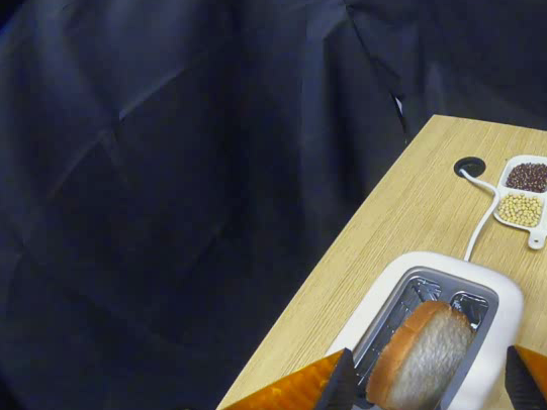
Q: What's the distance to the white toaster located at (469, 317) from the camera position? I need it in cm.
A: 19 cm or so.
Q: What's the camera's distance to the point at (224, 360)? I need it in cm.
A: Estimated at 90 cm.
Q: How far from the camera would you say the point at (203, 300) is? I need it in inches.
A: Roughly 33 in from the viewpoint.
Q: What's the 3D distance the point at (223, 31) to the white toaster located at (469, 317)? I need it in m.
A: They're about 0.78 m apart.
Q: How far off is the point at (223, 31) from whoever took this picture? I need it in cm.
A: The point at (223, 31) sits about 68 cm away.
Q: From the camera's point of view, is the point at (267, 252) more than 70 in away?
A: no
